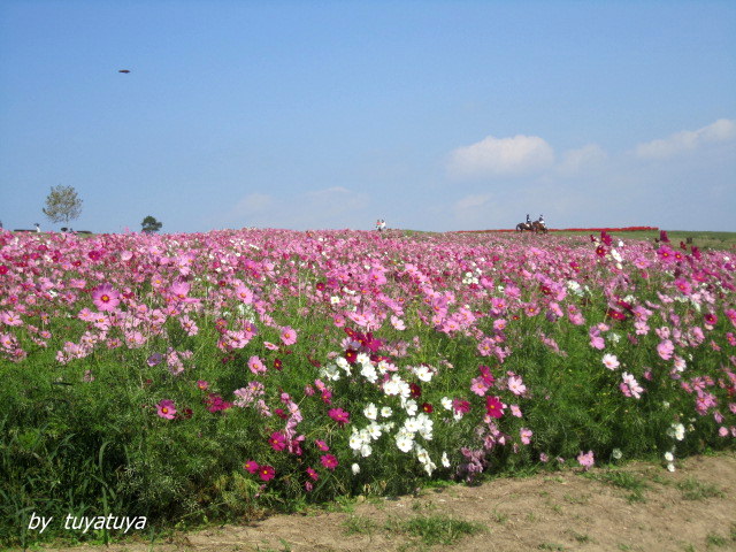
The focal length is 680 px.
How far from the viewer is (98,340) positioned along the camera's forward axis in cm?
417

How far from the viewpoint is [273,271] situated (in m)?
6.65

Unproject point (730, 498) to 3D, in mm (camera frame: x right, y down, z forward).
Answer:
(2447, 1501, 4562)

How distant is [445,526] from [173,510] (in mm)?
1432

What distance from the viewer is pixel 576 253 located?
1231 centimetres

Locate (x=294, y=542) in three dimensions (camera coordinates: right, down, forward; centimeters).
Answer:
(-36, 130, 331)

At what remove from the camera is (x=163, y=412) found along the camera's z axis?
3.45 meters

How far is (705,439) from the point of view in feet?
18.4

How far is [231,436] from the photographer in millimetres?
3578

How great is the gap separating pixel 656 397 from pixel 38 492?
14.3 ft

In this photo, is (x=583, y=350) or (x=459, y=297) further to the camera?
(x=459, y=297)

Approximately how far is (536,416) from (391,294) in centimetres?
196

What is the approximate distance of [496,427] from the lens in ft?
14.5

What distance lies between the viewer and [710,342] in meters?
6.19

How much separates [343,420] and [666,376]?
9.78 feet

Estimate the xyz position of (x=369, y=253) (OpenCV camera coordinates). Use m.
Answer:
(0.03, -0.33, 9.80)

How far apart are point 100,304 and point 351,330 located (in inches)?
58.1

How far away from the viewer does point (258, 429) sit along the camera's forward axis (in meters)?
3.78

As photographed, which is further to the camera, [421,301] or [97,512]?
[421,301]

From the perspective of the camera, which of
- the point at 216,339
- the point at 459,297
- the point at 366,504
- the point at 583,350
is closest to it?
the point at 366,504

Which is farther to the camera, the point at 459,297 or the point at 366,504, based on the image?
the point at 459,297

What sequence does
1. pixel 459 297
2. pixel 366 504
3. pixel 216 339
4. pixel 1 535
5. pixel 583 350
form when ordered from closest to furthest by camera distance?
1. pixel 1 535
2. pixel 366 504
3. pixel 216 339
4. pixel 583 350
5. pixel 459 297

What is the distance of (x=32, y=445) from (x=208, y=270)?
11.0ft
